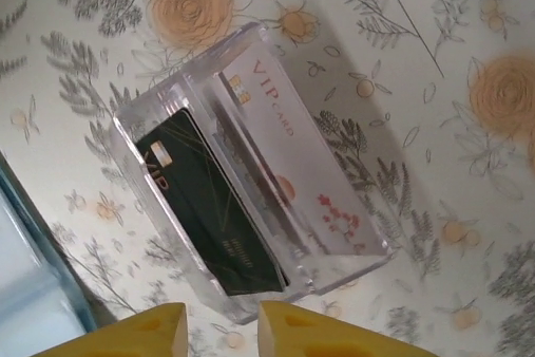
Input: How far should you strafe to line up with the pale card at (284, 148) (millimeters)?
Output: 25 millimeters right.
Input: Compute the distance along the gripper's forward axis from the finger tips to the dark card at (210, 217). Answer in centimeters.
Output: 8.4 centimeters.
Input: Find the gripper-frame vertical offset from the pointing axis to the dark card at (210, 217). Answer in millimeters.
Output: 25 millimeters down.
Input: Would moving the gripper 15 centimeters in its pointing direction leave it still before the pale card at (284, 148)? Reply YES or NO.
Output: NO.
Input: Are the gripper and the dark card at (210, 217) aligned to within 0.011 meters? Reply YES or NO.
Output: NO.
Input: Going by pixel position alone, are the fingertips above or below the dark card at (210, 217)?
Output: Below.
